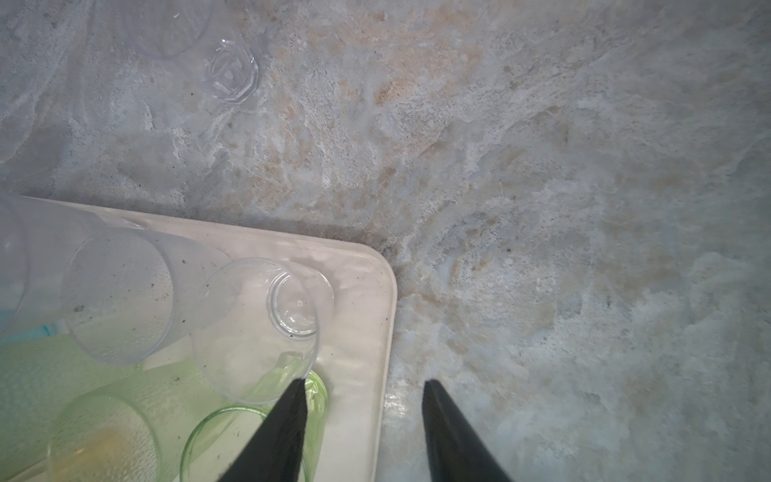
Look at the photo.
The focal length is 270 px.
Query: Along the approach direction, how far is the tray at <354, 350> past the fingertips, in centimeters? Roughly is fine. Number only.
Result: 10
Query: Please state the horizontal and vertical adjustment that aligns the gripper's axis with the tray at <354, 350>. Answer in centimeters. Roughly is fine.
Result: left 1, down 9
